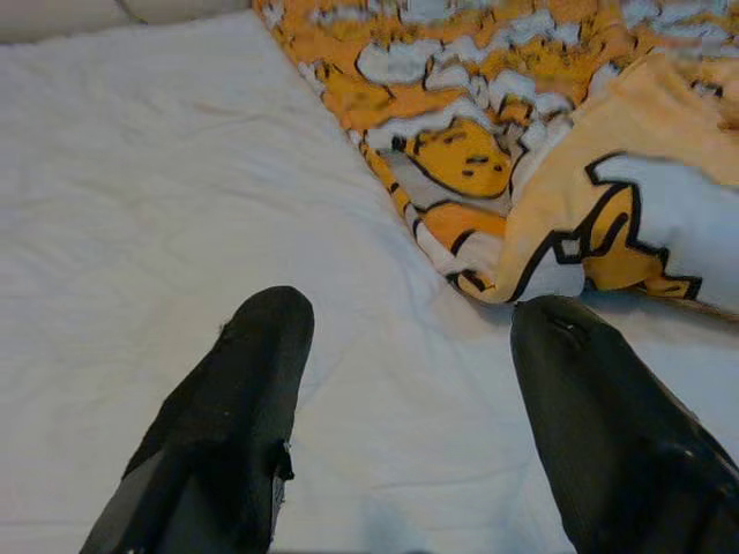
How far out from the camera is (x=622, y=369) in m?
0.07

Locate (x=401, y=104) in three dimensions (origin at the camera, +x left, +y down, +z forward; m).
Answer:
(-0.032, -0.206, 0.553)

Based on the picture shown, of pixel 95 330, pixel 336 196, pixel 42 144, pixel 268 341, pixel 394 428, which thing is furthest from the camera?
pixel 42 144

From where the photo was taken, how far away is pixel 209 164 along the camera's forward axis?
1.614 ft

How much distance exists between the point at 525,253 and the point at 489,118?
278mm

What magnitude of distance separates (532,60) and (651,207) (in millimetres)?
474

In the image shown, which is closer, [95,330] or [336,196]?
[95,330]

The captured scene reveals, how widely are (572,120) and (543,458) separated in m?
0.35

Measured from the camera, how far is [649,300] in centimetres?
31.5

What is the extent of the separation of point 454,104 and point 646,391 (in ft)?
1.70

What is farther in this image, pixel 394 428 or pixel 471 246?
pixel 471 246

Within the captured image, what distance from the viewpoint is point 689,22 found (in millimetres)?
800

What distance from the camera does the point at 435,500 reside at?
0.23 meters

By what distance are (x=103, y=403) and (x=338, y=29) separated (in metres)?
0.75

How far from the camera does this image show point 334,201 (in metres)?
0.43

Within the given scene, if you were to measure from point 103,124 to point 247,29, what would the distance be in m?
0.40

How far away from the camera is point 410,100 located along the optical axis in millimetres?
561

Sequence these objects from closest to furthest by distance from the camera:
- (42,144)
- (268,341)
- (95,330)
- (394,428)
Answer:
(268,341), (394,428), (95,330), (42,144)

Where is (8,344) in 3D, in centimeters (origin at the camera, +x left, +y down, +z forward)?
(24.5, 4.5, 31.0)

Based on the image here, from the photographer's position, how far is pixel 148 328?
1.049ft

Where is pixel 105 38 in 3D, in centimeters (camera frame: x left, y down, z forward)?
(49.1, -43.7, 84.7)

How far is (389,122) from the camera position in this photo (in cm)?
51.8

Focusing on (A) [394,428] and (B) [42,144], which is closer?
(A) [394,428]
